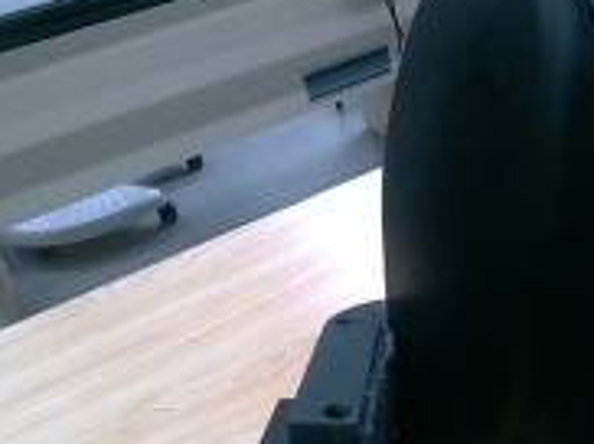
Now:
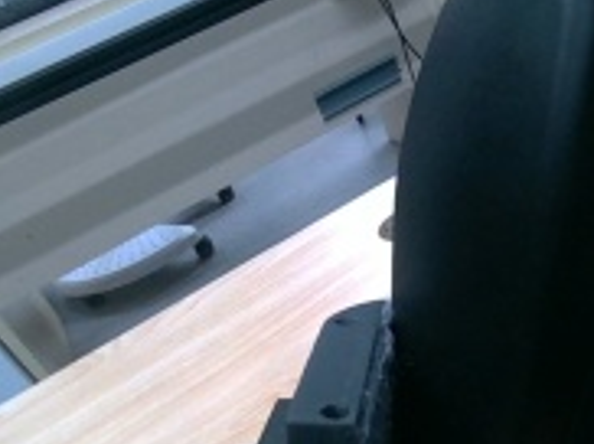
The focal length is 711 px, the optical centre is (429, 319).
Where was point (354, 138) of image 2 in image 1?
[330, 123]
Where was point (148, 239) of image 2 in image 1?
[111, 198]
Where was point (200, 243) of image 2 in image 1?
[164, 208]
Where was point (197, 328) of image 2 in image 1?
[197, 282]
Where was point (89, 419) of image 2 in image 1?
[82, 359]
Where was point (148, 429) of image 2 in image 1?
[147, 374]
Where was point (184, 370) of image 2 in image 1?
[184, 321]
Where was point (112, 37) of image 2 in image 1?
out of view
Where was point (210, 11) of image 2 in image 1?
out of view
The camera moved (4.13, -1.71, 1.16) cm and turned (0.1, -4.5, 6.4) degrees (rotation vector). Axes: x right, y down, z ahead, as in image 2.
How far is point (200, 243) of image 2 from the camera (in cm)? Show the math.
In image 1: (164, 208)
Lens distortion: small
With the camera's turn undone = (164, 208) rotated by (-0.1, 4.5, -6.4) degrees = (216, 239)
Disparity in x = 216 − 200 = 16 px
Pixels from centre = 216 − 429 = -213 px
Depth = (focal length × move right − pixels from centre × move ahead) ÷ disparity = (711 × 4.13 − (-213) × 1.16) ÷ 16 = (2936.43 − (-247.08)) ÷ 16 = 3183.51 ÷ 16 = 199.0 cm
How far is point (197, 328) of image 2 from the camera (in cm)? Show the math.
In image 1: (197, 282)
Lens distortion: small
With the camera's turn undone = (197, 282) rotated by (-0.1, 4.5, -6.4) degrees = (255, 306)
Disparity in x = 255 − 197 = 58 px
Pixels from centre = 255 − 429 = -174 px
Depth = (focal length × move right − pixels from centre × move ahead) ÷ disparity = (711 × 4.13 − (-174) × 1.16) ÷ 58 = (2936.43 − (-201.84)) ÷ 58 = 3138.27 ÷ 58 = 54.1 cm
